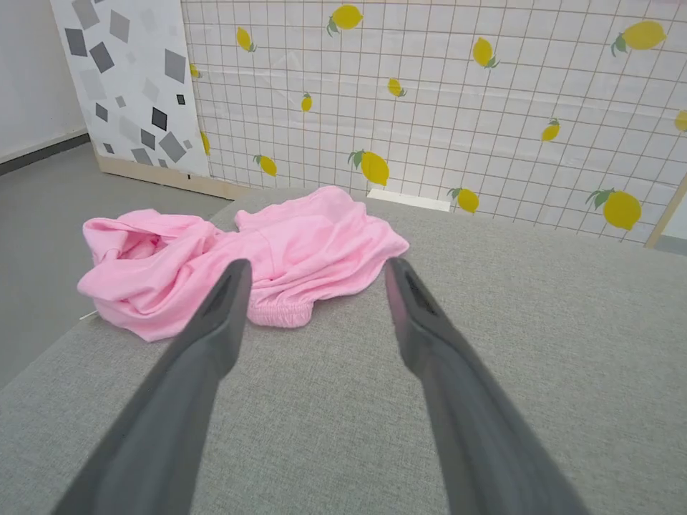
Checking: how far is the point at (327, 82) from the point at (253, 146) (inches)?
12.5 in.
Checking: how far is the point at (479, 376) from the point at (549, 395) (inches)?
8.6 in.
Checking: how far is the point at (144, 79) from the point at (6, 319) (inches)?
31.6 in.
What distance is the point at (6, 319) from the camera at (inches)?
30.0 in.
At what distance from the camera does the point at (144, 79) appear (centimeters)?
103.7 cm.
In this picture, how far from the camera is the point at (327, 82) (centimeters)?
91.2 cm.
